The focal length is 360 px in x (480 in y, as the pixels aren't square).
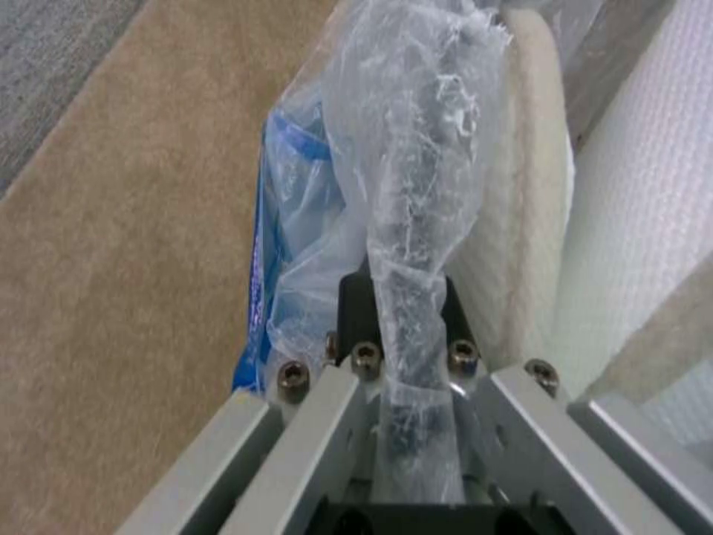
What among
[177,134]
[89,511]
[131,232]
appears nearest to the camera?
[89,511]

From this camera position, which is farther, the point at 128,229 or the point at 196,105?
the point at 196,105

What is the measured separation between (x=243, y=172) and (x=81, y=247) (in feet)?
0.619

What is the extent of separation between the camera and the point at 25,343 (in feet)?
1.103

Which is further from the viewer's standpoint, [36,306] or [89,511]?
[36,306]

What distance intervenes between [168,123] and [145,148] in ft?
0.135

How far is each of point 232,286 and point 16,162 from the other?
0.262m

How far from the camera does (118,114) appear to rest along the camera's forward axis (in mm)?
455

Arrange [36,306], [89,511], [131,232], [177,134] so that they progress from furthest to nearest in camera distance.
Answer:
[177,134] → [131,232] → [36,306] → [89,511]

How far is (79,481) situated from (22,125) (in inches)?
12.69

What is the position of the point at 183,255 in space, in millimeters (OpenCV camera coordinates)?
(-196, -13, 408)

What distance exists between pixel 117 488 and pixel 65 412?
72 mm

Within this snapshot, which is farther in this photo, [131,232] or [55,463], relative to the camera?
[131,232]

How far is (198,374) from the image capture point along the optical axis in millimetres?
365

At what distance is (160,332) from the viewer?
1.218ft

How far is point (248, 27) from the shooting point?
57.6 centimetres

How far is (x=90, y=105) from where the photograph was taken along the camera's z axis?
449 millimetres

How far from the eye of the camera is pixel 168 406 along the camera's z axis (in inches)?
13.67

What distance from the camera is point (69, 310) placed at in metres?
0.356

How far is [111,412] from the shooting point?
0.333m

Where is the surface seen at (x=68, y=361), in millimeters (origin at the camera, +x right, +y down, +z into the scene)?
(-274, 65, 340)

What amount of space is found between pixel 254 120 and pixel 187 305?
0.735ft

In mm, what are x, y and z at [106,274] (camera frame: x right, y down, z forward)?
(-264, 3, 378)
